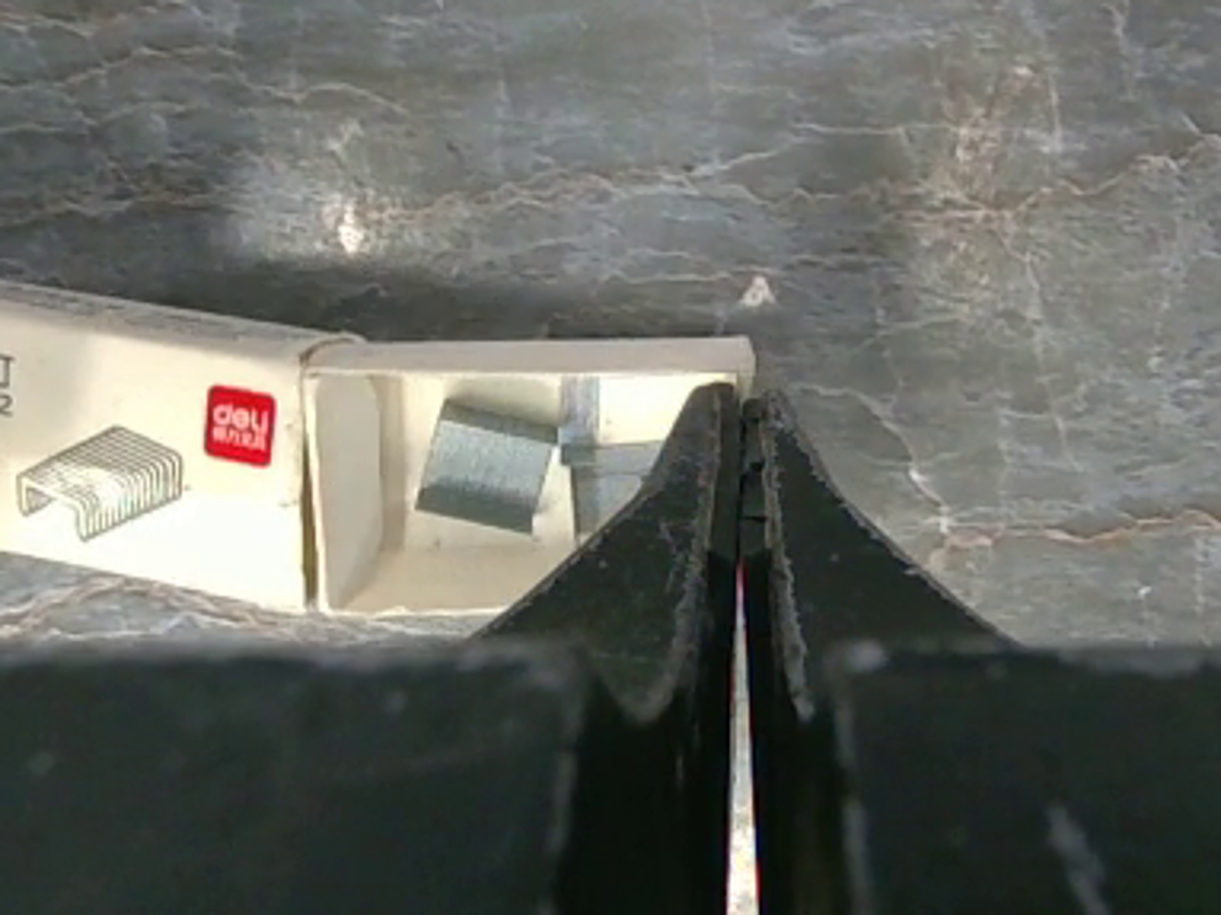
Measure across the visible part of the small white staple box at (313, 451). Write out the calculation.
Real size ≈ 3.2 cm
Opposite edges: (302, 605), (323, 332)
Apparent size = √((323 - 302)² + (605 - 332)²) = 274 px
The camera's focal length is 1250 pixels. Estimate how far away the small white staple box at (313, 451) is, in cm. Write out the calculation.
Depth = focal length · real size / apparent size = 1250 · 3.2 / 274 = 14.6 cm
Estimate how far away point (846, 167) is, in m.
0.155
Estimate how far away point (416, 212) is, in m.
0.157
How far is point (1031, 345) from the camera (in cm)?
16.1
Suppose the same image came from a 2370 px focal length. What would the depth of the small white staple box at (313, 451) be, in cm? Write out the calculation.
Depth = focal length · real size / apparent size = 2370 · 3.2 / 274 = 27.7 cm
